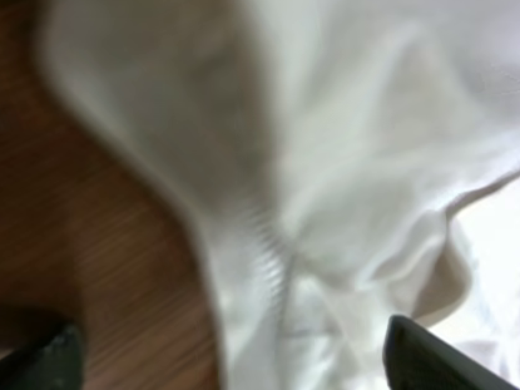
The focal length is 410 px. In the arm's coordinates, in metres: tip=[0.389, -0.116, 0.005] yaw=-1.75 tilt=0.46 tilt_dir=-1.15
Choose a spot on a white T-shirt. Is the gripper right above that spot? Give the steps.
White T-shirt: pixel (335, 195)
Going straight down, the gripper lands at: (210, 309)
Gap right in the image ≈ 0.039 m
Gap up in the image ≈ 0.028 m
Image right, in the arm's axes = (cos(yaw), sin(yaw)) = (cos(-1.75), sin(-1.75)) = (-0.178, -0.984)
Image up, in the arm's axes = (-sin(yaw), cos(yaw)) = (0.984, -0.178)
Move = gap right × image right + gap up × image up = 0.039 × (-0.178, -0.984) + 0.028 × (0.984, -0.178) = (0.021, -0.043) m
New position = tip + move = (0.389, -0.116) + (0.021, -0.043) = (0.410, -0.159) m
Length of the move = √(0.021² + (-0.043)²) = 0.048 m
Lined up (within 0.02 m)? 0.048 ≥ 0.02, so no
